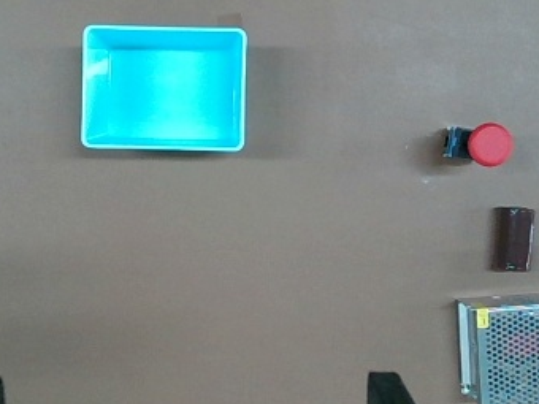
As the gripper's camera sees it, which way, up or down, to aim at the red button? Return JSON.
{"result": "up"}
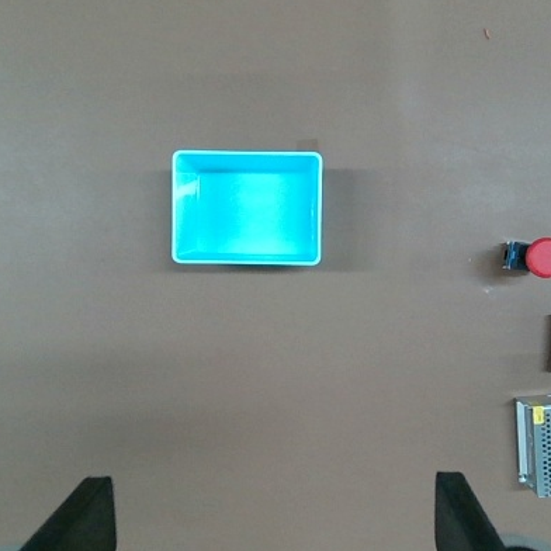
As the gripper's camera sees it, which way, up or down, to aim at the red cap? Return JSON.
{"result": "up"}
